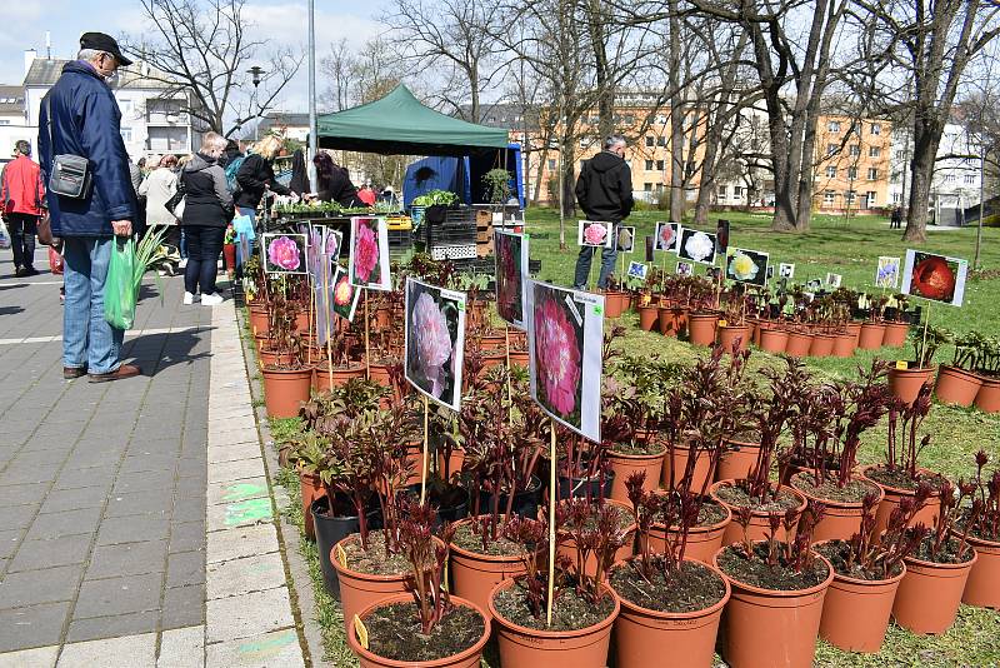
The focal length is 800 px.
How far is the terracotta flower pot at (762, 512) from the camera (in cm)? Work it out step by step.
Edges: (713, 498), (806, 498)
Real size ≈ 37.7 cm
Size in the image = 806 - 713 = 93 px
Depth = focal length * real size / size in the image = 800 * 37.7 / 93 = 324.3 cm
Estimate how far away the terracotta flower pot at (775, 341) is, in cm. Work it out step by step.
Edges: (759, 339), (788, 339)
Real size ≈ 26.4 cm
Size in the image = 788 - 759 = 29 px
Depth = focal length * real size / size in the image = 800 * 26.4 / 29 = 728.3 cm
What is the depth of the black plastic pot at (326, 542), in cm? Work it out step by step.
Edges: (338, 493), (338, 599)
Real size ≈ 40.7 cm
Size in the image = 599 - 493 = 106 px
Depth = focal length * real size / size in the image = 800 * 40.7 / 106 = 307.2 cm
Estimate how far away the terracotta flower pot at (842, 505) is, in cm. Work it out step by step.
Edges: (791, 486), (880, 487)
Real size ≈ 37.0 cm
Size in the image = sqrt((880 - 791)^2 + (487 - 486)^2) = 89 px
Depth = focal length * real size / size in the image = 800 * 37.0 / 89 = 332.6 cm
